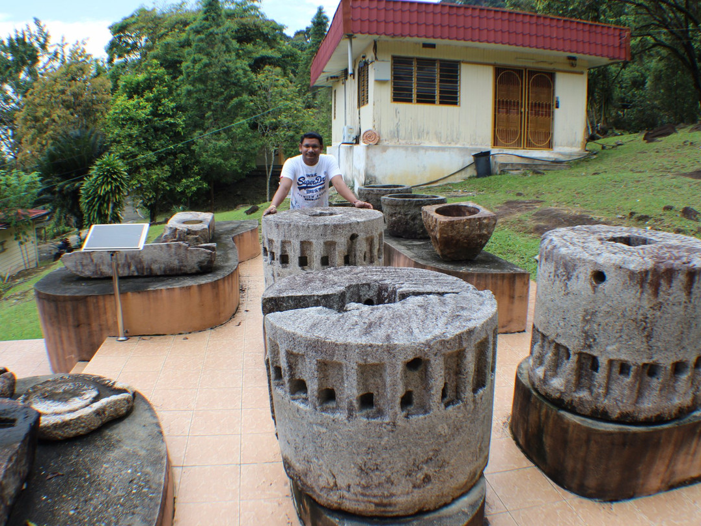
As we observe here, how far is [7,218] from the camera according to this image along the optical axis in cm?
1613

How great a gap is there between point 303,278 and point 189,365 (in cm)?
207

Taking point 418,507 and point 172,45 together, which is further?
point 172,45

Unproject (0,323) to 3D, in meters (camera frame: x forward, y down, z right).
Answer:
(7.75, 0.96, -5.49)

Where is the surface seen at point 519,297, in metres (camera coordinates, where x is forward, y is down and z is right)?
(4.87, 0.34, 1.66)

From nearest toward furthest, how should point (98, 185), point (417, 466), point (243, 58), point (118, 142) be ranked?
point (417, 466) → point (98, 185) → point (118, 142) → point (243, 58)

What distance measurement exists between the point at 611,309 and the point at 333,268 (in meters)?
1.51

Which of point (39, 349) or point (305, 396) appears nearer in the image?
point (305, 396)

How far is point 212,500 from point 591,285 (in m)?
2.31

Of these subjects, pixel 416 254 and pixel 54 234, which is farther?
pixel 54 234

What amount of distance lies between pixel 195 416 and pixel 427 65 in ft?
34.0

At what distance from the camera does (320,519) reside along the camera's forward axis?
7.36ft

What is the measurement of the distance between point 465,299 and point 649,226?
5823 mm

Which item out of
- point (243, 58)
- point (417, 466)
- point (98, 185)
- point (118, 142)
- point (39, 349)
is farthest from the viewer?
point (243, 58)

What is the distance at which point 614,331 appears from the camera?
8.24ft

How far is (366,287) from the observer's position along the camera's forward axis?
2615mm

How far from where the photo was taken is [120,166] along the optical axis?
13.7 meters

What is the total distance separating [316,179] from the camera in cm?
478

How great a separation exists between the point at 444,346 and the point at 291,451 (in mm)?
892

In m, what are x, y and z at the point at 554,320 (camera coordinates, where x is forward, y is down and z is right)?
(2.77, 0.32, 1.15)

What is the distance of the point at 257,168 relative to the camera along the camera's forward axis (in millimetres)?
26847

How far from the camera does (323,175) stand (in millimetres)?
4797

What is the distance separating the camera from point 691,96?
60.9 feet
